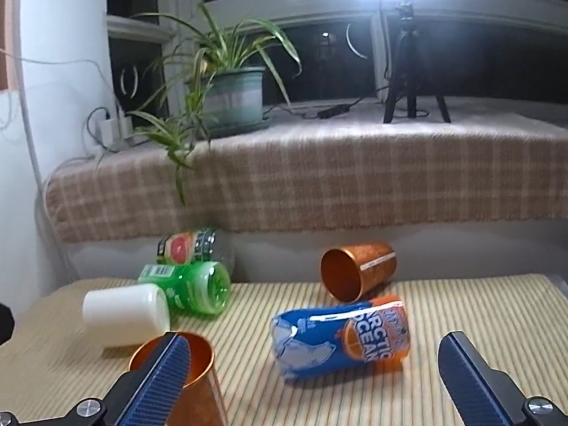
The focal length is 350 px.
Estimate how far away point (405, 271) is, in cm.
50.1
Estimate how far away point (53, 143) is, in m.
0.55
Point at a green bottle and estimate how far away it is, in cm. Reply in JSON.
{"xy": [200, 286], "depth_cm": 39.7}
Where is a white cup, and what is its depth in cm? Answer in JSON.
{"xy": [122, 317], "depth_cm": 34.3}
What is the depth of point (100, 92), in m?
0.68
